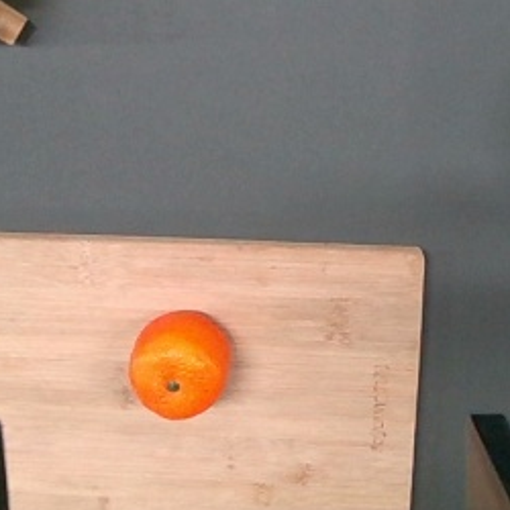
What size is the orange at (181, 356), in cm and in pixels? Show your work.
Physical size ≈ 7.1 cm
Edges: (181, 311), (181, 419)
Apparent size = 419 - 311 = 108 px
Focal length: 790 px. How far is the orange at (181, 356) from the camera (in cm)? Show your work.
Depth = focal length * physical size / apparent size = 790 * 7.1 / 108 = 51.9 cm
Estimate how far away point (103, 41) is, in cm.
54.5
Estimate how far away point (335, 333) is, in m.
0.563
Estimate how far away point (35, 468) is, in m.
0.602
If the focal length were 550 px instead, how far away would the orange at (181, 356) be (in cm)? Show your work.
Depth = focal length * physical size / apparent size = 550 * 7.1 / 108 = 36.2 cm
